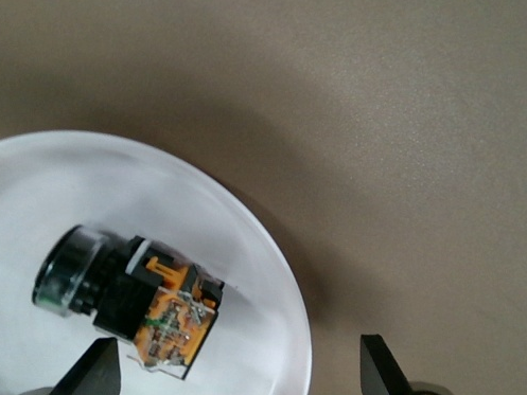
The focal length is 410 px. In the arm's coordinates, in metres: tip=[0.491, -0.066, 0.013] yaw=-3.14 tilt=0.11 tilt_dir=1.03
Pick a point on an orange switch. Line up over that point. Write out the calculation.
Orange switch: at (130, 300)
Going straight down, the gripper lands at: (243, 322)
Gap right in the image ≈ -0.040 m
Gap up in the image ≈ 0.022 m
Image right, in the arm's axes = (cos(yaw), sin(yaw)) = (cos(-3.14), sin(-3.14)) = (-1.000, -0.002)
Image up, in the arm's axes = (-sin(yaw), cos(yaw)) = (0.002, -1.000)
Move = gap right × image right + gap up × image up = -0.040 × (-1.000, -0.002) + 0.022 × (0.002, -1.000) = (0.040, -0.022) m
New position = tip + move = (0.491, -0.066) + (0.040, -0.022) = (0.531, -0.088) m
Distance to move = √(0.040² + (-0.022)²) = 0.046 m
Lined up to begin with (within 0.02 m)? 0.046 ≥ 0.02, so no
